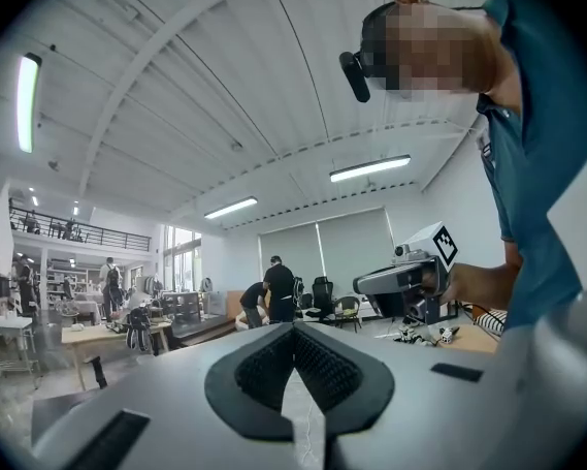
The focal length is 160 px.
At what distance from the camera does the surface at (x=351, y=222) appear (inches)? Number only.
147.3
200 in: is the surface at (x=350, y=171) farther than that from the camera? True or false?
false
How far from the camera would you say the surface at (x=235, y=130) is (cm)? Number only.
152.9
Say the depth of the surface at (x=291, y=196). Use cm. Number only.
336.0
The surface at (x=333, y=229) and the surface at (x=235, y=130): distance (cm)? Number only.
306.5
